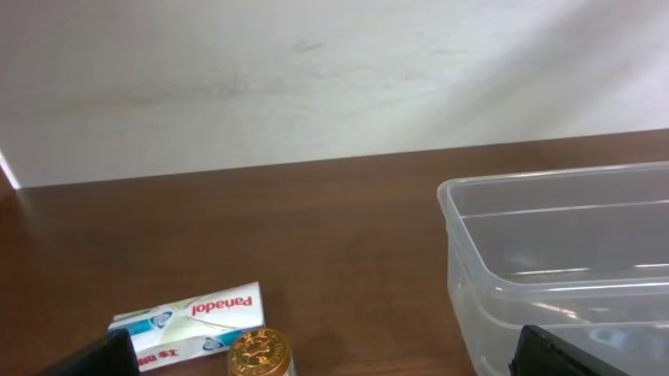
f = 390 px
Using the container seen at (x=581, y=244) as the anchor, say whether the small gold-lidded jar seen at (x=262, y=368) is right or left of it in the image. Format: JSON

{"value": "left"}

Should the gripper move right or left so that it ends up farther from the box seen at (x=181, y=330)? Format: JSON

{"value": "right"}

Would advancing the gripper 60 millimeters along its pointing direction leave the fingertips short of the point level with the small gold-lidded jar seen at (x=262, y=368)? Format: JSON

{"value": true}

